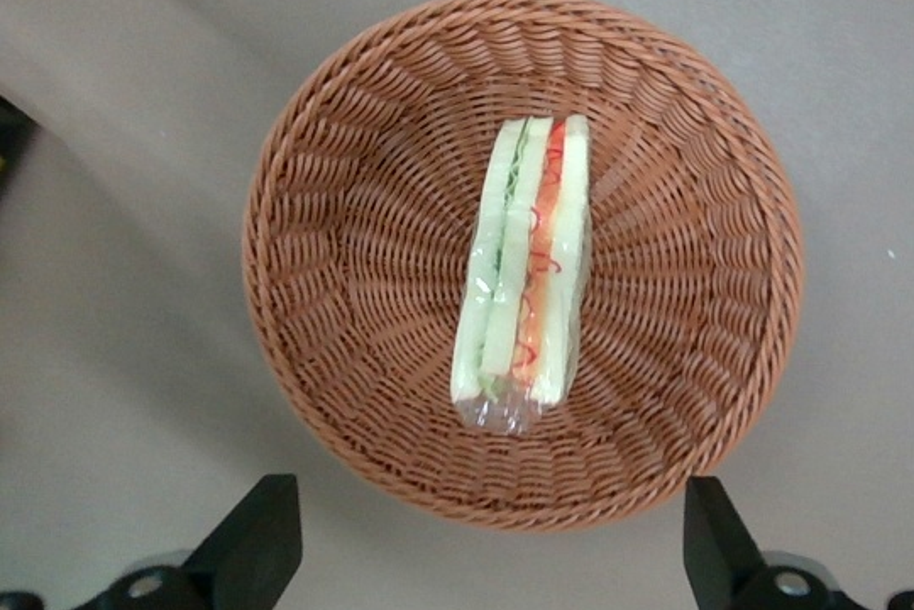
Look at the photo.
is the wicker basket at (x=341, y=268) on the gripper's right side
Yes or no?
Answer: no
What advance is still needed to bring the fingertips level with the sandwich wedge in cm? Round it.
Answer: 14 centimetres
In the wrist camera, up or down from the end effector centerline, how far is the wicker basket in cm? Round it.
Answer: 2 centimetres up
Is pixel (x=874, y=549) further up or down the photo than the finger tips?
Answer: down
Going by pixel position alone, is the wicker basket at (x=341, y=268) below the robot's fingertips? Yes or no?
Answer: no
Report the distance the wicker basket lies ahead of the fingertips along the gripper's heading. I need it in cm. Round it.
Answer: 24 centimetres
